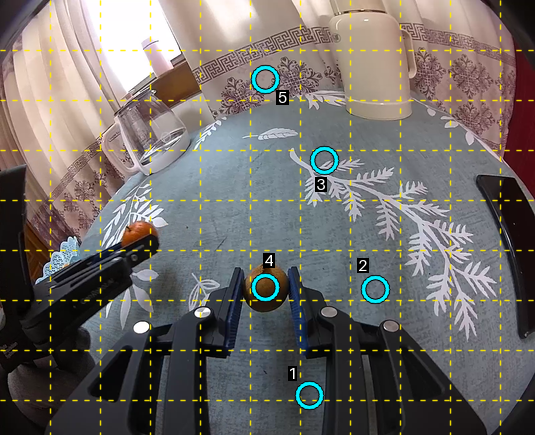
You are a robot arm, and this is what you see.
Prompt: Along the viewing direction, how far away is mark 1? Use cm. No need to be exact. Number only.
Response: 9

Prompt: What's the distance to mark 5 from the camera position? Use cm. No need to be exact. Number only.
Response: 46

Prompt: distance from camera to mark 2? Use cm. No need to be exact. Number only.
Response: 12

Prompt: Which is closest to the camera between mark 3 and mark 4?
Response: mark 4

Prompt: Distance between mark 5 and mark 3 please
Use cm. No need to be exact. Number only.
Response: 40

